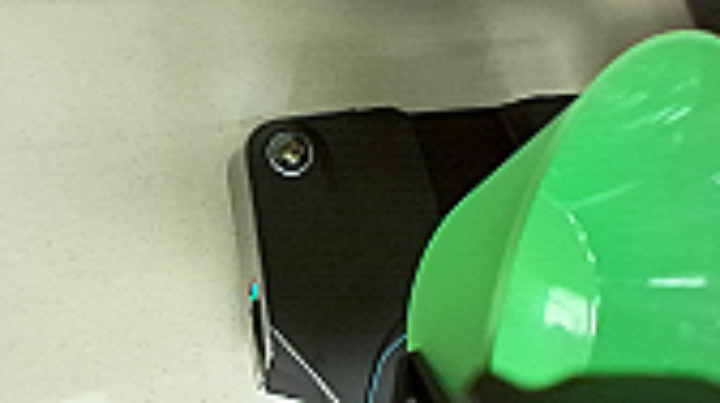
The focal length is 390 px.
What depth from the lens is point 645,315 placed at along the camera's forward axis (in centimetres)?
17.8

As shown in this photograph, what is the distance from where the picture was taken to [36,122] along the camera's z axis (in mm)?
709

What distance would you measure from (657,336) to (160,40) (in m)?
0.90

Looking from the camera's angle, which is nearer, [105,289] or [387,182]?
[387,182]

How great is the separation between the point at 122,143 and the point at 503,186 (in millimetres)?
784

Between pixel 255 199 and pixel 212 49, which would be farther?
pixel 212 49

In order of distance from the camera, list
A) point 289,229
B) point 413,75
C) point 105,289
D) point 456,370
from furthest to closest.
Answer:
point 413,75 → point 105,289 → point 289,229 → point 456,370

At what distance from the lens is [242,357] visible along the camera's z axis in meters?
0.68

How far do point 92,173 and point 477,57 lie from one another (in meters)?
0.89

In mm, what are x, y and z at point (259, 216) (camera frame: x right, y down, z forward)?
(-115, 17, 447)

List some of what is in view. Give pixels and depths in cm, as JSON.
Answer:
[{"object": "green bowl", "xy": [606, 225], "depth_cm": 18.5}]

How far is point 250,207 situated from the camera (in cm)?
45.4

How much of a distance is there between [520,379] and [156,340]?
66.5cm

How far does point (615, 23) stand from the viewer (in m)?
1.12

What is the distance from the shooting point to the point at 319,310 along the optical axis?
1.376 feet

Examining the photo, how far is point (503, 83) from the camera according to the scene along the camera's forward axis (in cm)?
98.1

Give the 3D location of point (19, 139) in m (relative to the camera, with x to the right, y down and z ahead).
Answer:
(-0.613, -0.112, 0.699)

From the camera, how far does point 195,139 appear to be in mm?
755
